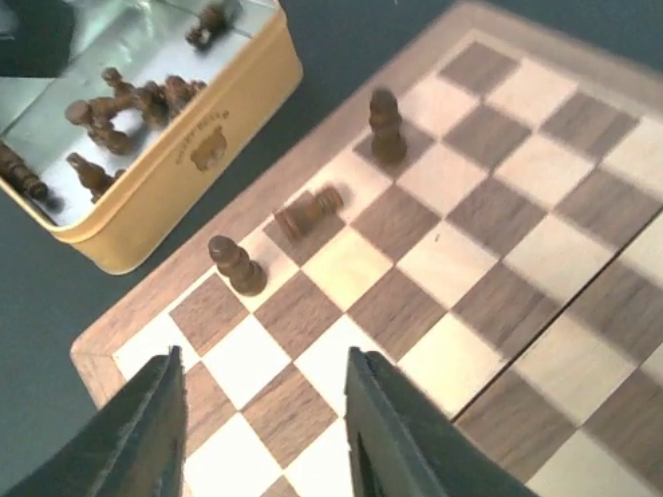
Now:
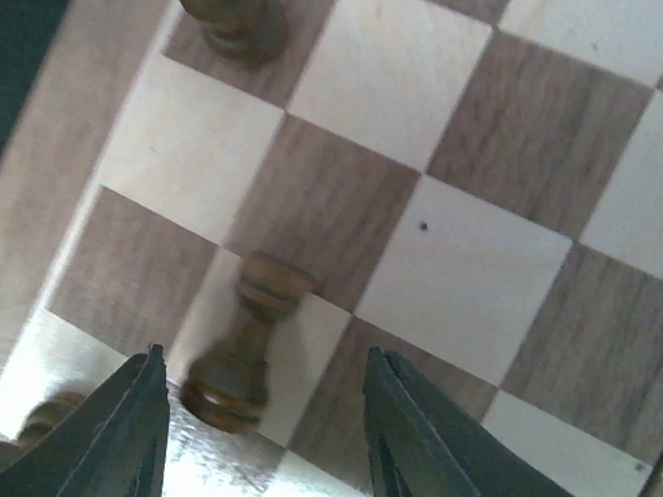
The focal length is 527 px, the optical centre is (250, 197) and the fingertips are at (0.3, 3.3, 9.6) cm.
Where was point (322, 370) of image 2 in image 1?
[373, 284]
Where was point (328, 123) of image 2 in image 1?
[410, 190]
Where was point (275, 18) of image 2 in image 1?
[401, 144]
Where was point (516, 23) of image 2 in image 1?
[499, 174]
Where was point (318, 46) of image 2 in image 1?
[416, 162]
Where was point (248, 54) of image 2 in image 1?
[386, 154]
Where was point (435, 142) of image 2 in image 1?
[452, 208]
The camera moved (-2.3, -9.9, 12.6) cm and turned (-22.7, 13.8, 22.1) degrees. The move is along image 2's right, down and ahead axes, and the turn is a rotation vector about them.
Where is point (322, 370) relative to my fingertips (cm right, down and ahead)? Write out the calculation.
Match in image 1: (373, 284)
Lens distortion: small
With the camera's turn undone = (373, 284) rotated by (22.7, -13.8, -22.1) degrees = (230, 48)
Disparity in y = 48 - 370 = -322 px
Pixels from centre = 48 - 197 = -149 px
Depth = (focal length · move down - pixels from centre · move ahead) / disparity = (527 · (-9.9) - (-149) · 12.6) / (-322) = (-5217.3 - (-1877.4)) / (-322) = -3339.9 / (-322) = 10.4 cm
Right of the camera = (x - centre x) · depth / focal length = (322 - 250) · 10.4 / 527 = 1.4 cm
Down from the camera = (y - centre y) · depth / focal length = (370 - 197) · 10.4 / 527 = 3.4 cm
Offset = (right, down, depth) - fingertips = (1.4, 3.4, 10.4) - (0.3, 3.3, 9.6) = (1.1, 0.1, 0.8) cm
Between the fingers? maybe
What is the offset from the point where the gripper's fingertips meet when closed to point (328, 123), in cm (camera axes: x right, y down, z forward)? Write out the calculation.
Match in image 1: (410, 190)
Lens distortion: small
With the camera's turn undone = (410, 190) rotated by (22.7, -13.8, -22.1) degrees = (232, -64)
Disparity in y = -64 - 123 = -187 px
Pixels from centre = -64 - 197 = -261 px
Depth = (focal length · move down - pixels from centre · move ahead) / disparity = (527 · (-9.9) - (-261) · 12.6) / (-187) = (-5217.3 - (-3288.6)) / (-187) = -1928.7 / (-187) = 10.3 cm
Right of the camera = (x - centre x) · depth / focal length = (328 - 250) · 10.3 / 527 = 1.5 cm
Down from the camera = (y - centre y) · depth / focal length = (123 - 197) · 10.3 / 527 = -1.4 cm
Offset = (right, down, depth) - fingertips = (1.5, -1.4, 10.3) - (0.3, 3.3, 9.6) = (1.2, -4.7, 0.7) cm
Between the fingers? no
